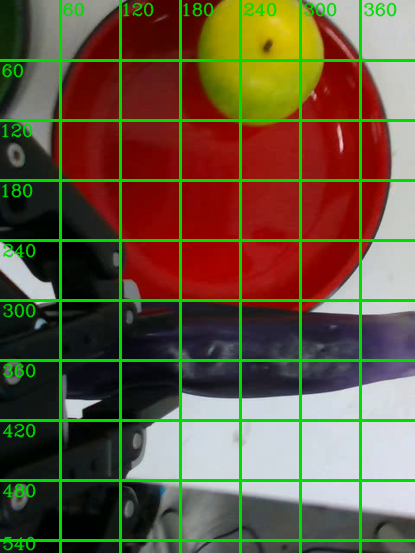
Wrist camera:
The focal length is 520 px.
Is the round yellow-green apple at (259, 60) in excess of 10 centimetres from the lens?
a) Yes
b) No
a
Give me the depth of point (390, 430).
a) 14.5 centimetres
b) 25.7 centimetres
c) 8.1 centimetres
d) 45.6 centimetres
d
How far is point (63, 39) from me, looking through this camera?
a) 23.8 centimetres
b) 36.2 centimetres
b
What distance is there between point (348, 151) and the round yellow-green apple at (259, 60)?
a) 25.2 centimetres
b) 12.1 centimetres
b
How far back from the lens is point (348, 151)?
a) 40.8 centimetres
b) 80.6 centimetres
a
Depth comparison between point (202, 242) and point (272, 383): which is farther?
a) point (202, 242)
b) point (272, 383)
a
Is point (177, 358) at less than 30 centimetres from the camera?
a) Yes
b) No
a
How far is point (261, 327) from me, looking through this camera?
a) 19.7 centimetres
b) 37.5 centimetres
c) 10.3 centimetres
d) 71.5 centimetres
a
